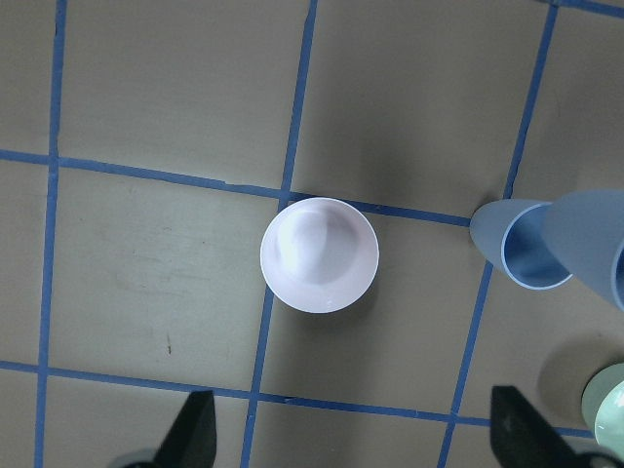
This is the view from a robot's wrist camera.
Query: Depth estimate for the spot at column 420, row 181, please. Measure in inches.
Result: 19.1 in
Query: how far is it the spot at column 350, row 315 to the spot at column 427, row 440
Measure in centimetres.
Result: 18.9 cm
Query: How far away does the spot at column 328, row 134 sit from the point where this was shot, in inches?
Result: 18.6 in
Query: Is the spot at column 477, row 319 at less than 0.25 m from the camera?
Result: no
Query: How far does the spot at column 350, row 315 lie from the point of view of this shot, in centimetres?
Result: 51.2 cm
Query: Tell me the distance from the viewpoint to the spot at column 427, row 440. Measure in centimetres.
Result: 54.8 cm
